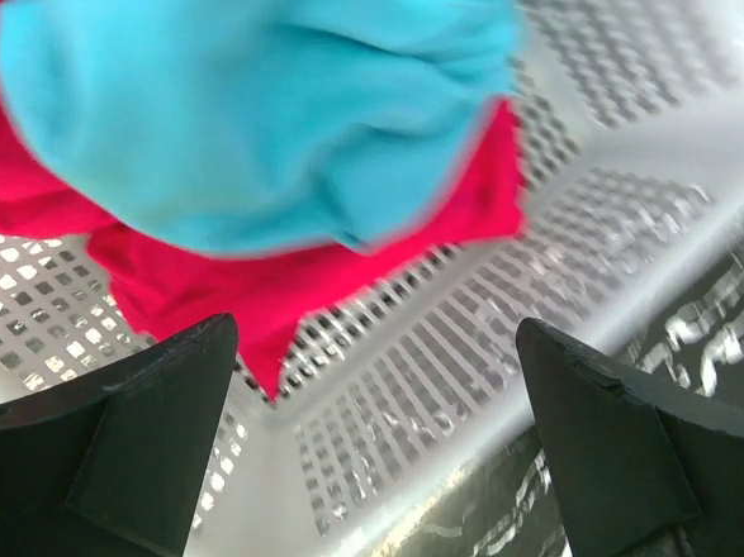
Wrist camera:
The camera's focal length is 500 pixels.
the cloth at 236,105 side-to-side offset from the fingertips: left by 37 mm
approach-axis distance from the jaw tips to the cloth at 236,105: 34 mm
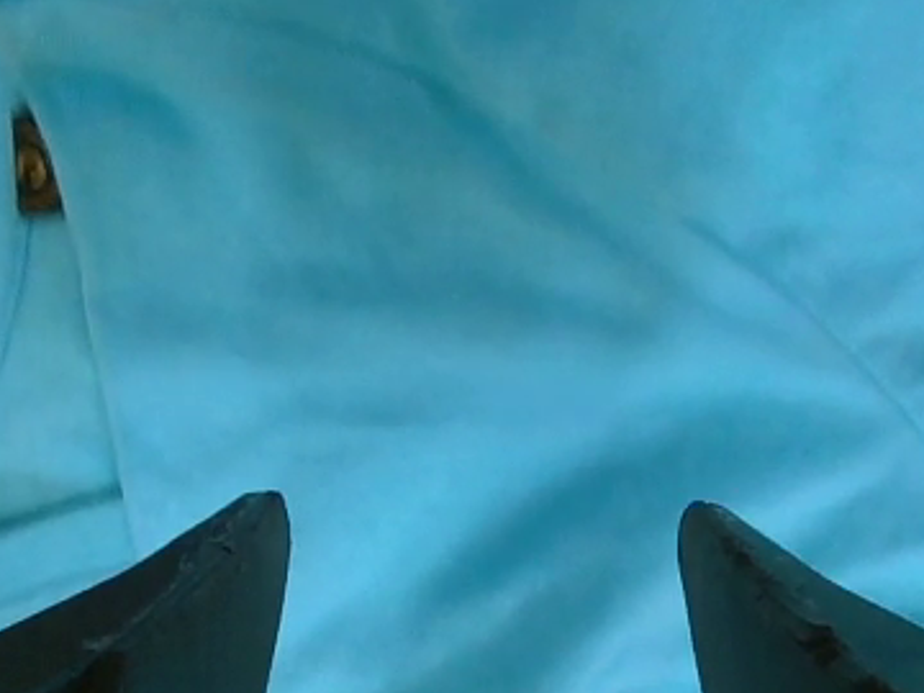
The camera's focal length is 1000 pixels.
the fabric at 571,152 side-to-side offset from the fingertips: right by 14 mm
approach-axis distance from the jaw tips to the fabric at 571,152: 56 mm
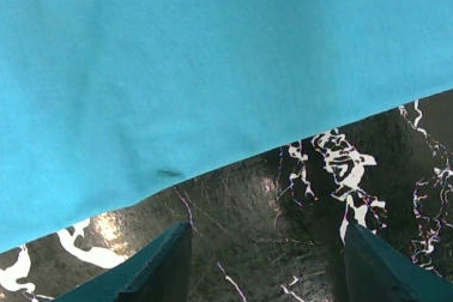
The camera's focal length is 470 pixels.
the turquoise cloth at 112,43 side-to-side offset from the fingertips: left by 66 mm
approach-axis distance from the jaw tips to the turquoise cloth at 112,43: 91 mm
